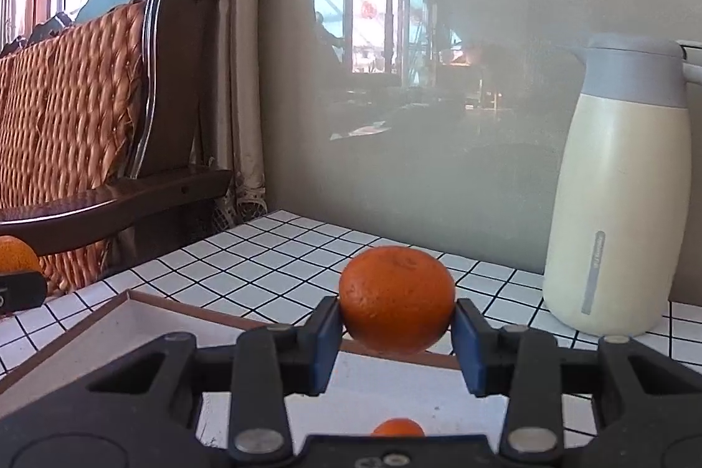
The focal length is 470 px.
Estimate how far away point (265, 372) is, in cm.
7.6
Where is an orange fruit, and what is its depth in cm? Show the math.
Location: (396, 293)
Edges: (339, 300), (454, 300)
Span in pixels = 454 - 339 = 115 px
Actual span: about 3.5 cm
Distance from the camera = focal length * actual span / span in pixels = 470 * 3.5 / 115 = 14.3 cm
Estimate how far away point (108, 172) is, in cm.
61.0
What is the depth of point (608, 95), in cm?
35.7
